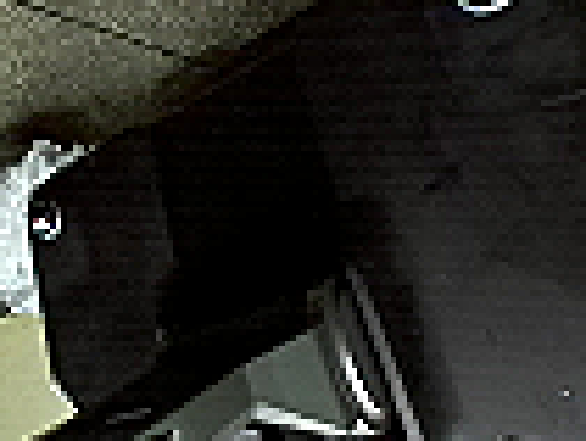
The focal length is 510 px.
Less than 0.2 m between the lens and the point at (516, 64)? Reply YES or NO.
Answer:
NO
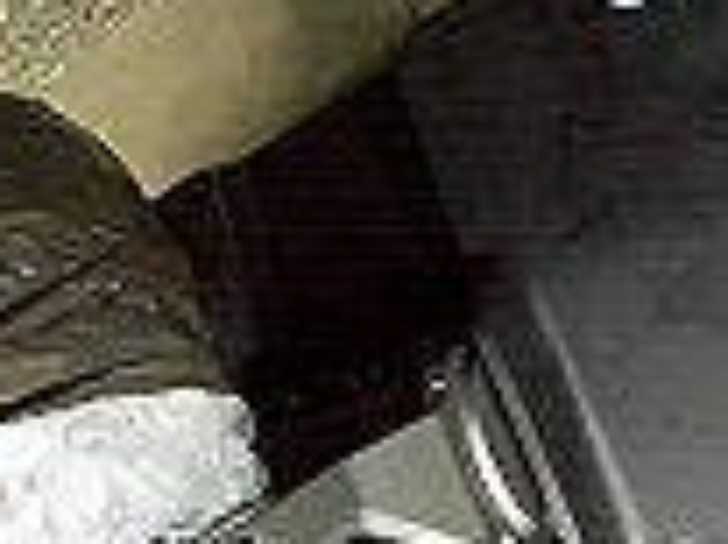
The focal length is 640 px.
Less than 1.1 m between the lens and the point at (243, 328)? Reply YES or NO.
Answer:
YES
